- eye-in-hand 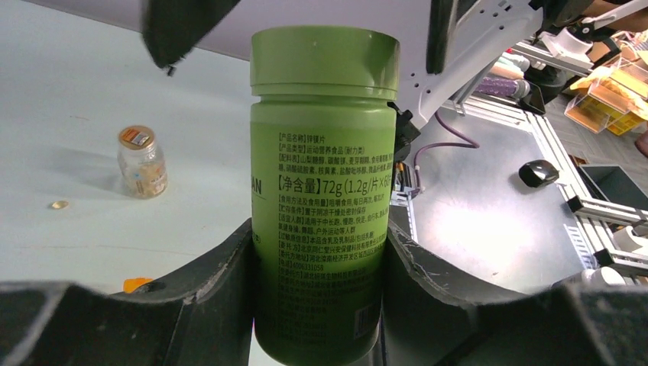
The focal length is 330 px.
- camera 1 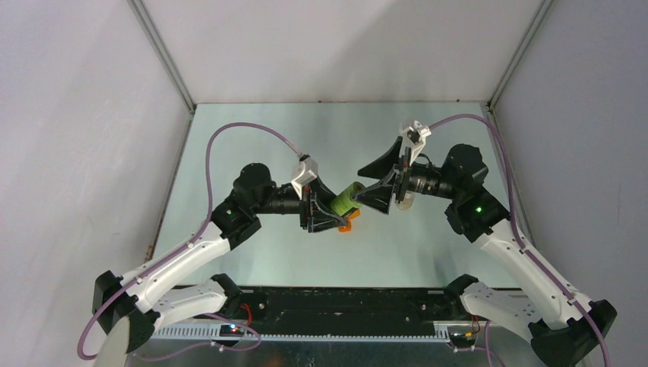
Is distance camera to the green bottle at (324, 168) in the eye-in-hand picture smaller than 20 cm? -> Yes
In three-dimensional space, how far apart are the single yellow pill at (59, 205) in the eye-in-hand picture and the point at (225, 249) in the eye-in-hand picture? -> 41.5 cm
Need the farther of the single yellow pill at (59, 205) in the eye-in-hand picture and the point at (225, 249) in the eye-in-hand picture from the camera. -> The single yellow pill at (59, 205) in the eye-in-hand picture
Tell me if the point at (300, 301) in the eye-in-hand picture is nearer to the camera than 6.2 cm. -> No
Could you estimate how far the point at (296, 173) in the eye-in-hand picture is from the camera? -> 9.7 cm
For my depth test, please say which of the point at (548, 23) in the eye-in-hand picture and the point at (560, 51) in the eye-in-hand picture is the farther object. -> The point at (560, 51) in the eye-in-hand picture
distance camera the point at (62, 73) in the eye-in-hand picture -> 51.4 cm
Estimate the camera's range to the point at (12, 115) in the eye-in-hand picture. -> 44.8 cm
